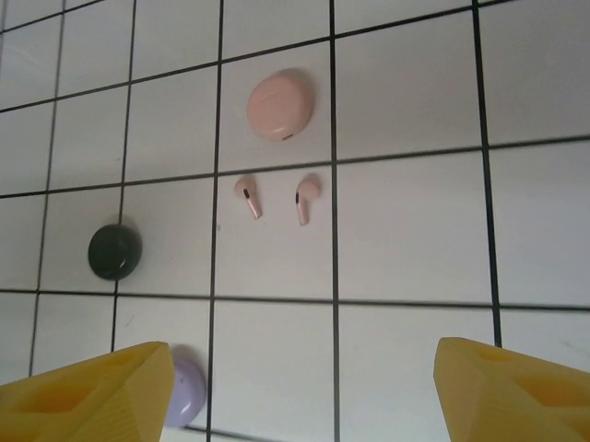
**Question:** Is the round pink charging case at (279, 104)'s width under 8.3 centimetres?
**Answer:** Yes.

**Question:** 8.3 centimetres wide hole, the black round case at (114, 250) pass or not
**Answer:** Yes.

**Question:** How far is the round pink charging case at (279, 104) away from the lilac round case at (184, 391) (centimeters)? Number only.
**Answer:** 22.5

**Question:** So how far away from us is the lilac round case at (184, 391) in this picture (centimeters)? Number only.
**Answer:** 27.0

